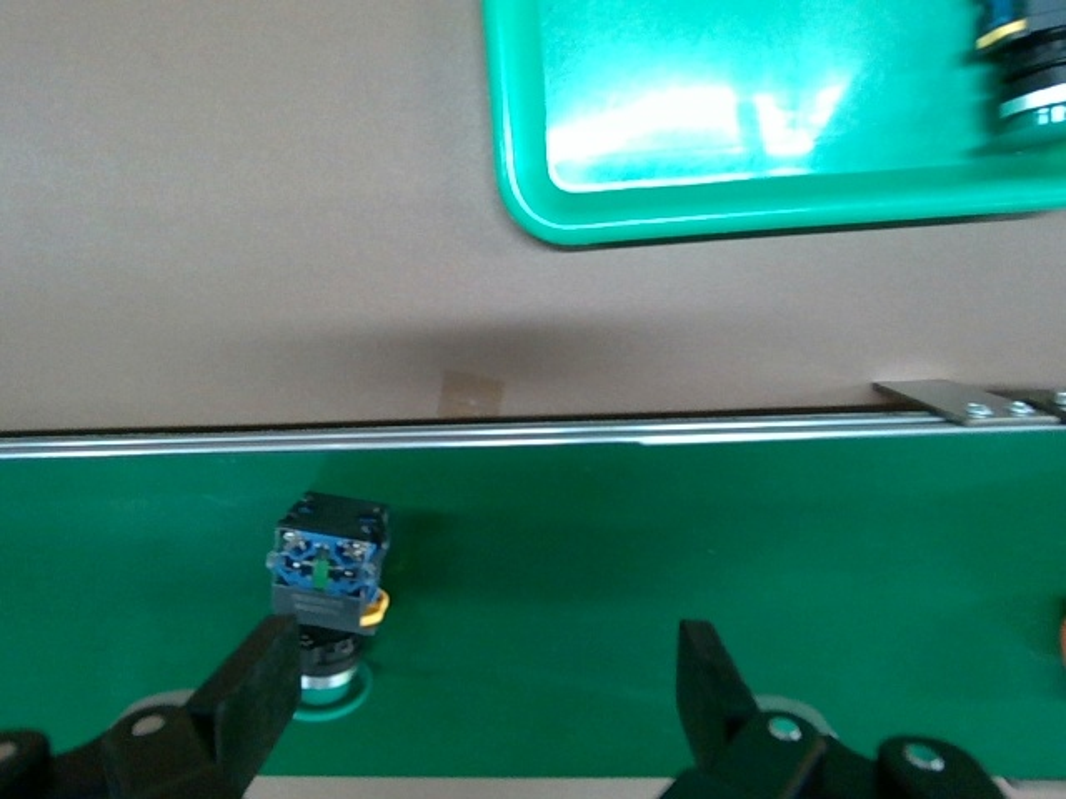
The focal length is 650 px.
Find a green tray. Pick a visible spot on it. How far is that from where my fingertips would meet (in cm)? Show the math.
Where the fingertips would meet: at (495, 637), depth ≈ 16.4 cm
Green tray: at (653, 117), depth ≈ 27.2 cm
Forward = object depth − fingertip depth = 27.2 − 16.4 = 10.8 cm
Right of the fingertips ≈ 6.0 cm
Down from the fingertips ≈ -18.1 cm
Total distance = √(forward² + right² + down²) = √(10.8² + 6.0² + (-18.1)²) = 21.9 cm
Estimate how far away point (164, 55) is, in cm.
27.8
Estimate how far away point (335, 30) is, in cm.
27.1
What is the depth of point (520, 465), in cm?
24.1
